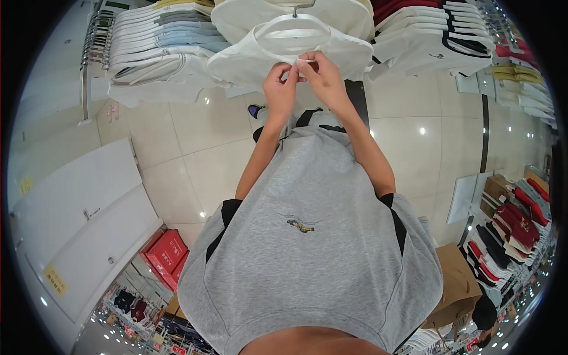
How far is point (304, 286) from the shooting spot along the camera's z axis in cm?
17.1

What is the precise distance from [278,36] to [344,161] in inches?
11.80

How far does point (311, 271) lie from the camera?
187 mm

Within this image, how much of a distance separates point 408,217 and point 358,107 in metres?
1.223

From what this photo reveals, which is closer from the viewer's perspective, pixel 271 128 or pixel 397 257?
pixel 397 257

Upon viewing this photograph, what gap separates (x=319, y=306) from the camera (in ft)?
0.500

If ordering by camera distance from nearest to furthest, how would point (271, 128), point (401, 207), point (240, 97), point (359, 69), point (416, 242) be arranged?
point (416, 242) → point (401, 207) → point (271, 128) → point (359, 69) → point (240, 97)

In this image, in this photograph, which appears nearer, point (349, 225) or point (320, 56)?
point (349, 225)

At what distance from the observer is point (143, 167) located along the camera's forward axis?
5.460 ft

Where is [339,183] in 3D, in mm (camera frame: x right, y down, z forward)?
(94, -2, 315)

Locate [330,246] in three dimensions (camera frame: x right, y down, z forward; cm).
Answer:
(5.5, 7.6, 21.0)

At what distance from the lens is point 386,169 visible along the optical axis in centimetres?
36.0

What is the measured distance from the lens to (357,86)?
3.998 ft

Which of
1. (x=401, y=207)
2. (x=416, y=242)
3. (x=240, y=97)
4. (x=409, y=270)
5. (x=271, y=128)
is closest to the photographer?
(x=409, y=270)

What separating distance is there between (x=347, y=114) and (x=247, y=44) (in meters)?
0.223

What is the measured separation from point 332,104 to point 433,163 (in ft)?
5.502

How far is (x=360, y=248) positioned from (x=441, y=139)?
5.955 ft

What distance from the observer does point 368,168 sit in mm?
366

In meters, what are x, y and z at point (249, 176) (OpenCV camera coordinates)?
(-0.085, -0.019, 0.421)

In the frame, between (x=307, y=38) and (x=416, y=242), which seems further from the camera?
(x=307, y=38)

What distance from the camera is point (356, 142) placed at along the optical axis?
34.4 cm

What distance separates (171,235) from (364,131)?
2206mm

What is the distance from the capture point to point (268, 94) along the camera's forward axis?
12.92 inches
